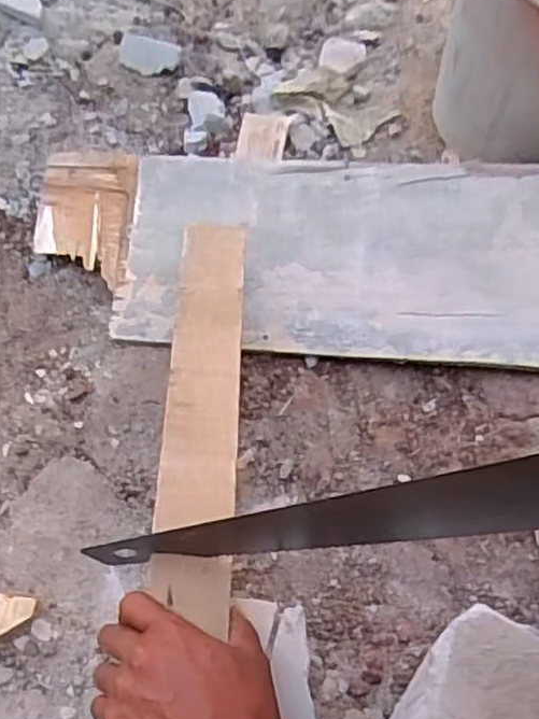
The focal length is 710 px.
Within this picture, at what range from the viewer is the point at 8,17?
974mm

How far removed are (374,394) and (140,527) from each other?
0.25 m

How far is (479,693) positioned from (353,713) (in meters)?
0.10

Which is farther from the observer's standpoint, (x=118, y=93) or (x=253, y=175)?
(x=118, y=93)

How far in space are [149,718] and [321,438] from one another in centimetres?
33.6

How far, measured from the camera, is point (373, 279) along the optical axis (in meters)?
0.70

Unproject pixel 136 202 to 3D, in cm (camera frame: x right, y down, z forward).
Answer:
(-13.5, -15.1, 72.3)

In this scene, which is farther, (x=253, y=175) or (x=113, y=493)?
(x=253, y=175)

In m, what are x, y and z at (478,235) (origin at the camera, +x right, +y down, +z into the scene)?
(0.186, -0.108, 0.719)

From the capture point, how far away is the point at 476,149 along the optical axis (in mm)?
809

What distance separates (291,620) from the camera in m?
0.47

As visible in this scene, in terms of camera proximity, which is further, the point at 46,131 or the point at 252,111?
the point at 252,111

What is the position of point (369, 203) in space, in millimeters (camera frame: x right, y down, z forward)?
(89, -141, 727)

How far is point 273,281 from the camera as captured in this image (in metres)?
0.70

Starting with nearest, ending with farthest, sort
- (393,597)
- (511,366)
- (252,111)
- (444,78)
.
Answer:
(393,597) < (511,366) < (444,78) < (252,111)

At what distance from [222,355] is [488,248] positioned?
0.978ft

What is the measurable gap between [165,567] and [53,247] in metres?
0.38

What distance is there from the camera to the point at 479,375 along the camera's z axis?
703 mm

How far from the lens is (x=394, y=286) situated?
0.70 m

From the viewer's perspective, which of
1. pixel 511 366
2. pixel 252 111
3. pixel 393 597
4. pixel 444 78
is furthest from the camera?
pixel 252 111

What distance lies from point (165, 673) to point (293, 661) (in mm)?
117

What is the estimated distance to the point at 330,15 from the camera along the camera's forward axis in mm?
993

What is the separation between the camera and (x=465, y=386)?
27.60 inches
